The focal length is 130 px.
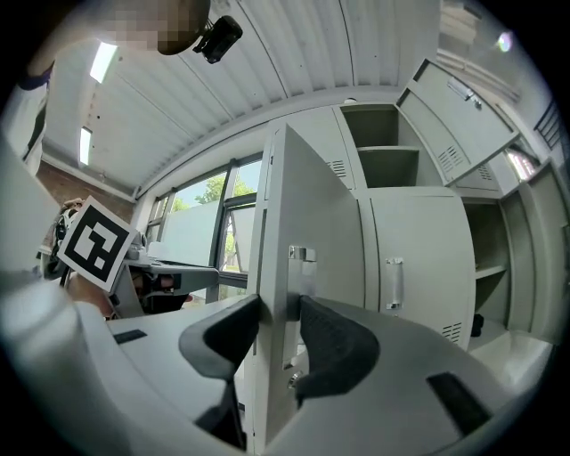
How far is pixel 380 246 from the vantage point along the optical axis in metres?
0.259

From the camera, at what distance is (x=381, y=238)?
26.3 centimetres

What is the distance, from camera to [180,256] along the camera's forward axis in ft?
5.256

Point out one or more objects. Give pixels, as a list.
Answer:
- metal handle plate (302, 284)

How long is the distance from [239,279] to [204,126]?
1.913 meters

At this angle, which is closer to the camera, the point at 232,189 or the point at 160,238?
the point at 232,189

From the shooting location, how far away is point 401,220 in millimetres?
254

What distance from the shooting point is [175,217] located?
188.7cm

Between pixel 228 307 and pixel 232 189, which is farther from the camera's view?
pixel 232 189

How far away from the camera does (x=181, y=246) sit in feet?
5.399

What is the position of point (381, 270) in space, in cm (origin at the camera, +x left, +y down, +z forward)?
(-21.0, 8.6, 24.5)

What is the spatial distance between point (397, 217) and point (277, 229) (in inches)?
12.32

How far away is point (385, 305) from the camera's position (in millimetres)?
221

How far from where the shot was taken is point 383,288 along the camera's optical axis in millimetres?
234

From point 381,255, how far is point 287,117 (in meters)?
0.636

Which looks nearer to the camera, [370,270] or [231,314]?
[231,314]

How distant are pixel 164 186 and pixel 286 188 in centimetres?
317.8

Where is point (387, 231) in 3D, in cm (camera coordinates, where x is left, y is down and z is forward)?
(-23.6, 0.2, 26.1)
